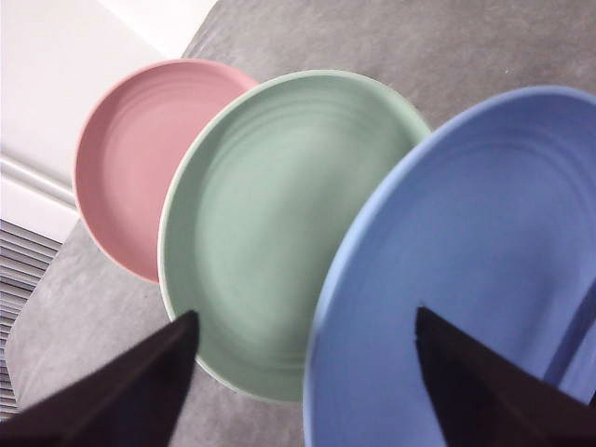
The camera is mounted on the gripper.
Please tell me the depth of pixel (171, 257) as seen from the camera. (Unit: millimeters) 214 millimeters
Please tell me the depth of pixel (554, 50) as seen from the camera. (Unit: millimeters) 333 millimeters
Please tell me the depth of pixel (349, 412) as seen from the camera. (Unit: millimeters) 141 millimeters
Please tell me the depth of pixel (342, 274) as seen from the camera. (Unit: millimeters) 123 millimeters
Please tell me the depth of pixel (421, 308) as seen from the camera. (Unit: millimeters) 121 millimeters
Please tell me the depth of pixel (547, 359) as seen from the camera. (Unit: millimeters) 211 millimeters
